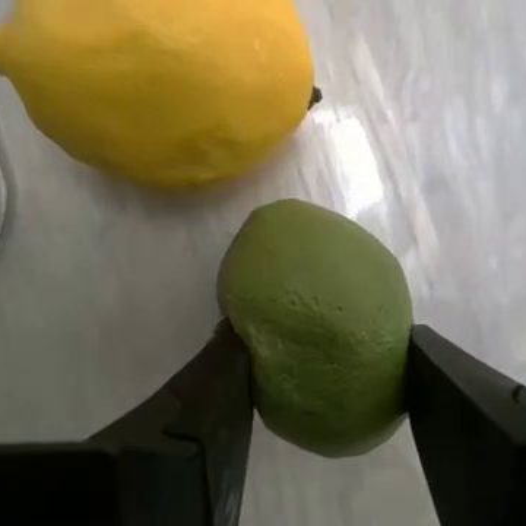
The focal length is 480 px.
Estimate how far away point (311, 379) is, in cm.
9.2
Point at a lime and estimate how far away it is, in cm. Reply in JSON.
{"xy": [316, 323], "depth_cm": 9.0}
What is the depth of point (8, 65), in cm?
9.0
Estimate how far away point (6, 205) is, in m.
0.13
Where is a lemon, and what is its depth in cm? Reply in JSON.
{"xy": [158, 85], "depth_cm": 9.0}
